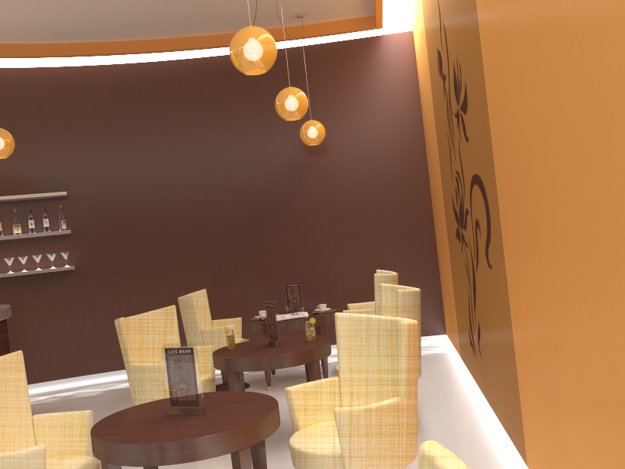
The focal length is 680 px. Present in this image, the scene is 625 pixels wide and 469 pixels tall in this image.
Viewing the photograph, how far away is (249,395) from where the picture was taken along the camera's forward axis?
11.3 feet

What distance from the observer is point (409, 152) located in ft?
27.1

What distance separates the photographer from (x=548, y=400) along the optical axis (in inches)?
116

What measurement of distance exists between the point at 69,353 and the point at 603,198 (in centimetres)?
722

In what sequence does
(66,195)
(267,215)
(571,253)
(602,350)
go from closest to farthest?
(602,350), (571,253), (66,195), (267,215)

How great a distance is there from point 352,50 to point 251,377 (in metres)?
4.10

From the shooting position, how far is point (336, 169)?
8.32 metres

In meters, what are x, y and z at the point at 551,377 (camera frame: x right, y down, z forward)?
(0.99, 0.59, 2.83)

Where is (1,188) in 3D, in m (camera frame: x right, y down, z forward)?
(-3.60, -0.53, 7.76)

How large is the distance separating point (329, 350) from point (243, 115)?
4.29 m

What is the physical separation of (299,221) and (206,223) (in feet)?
3.77

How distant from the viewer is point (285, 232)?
8.35m

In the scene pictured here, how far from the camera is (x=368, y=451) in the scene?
3001 millimetres

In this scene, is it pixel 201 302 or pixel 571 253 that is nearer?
pixel 571 253

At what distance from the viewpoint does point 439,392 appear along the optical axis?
5.85m

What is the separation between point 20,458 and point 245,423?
961mm

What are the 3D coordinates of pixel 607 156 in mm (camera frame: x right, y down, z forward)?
(802, -213, 1858)

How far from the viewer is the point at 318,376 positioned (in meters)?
4.70

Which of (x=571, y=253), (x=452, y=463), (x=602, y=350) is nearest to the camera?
(x=452, y=463)

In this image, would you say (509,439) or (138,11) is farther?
(138,11)

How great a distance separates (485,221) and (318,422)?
158 cm

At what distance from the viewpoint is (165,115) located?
8.28 metres

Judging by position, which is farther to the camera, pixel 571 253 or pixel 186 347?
pixel 186 347
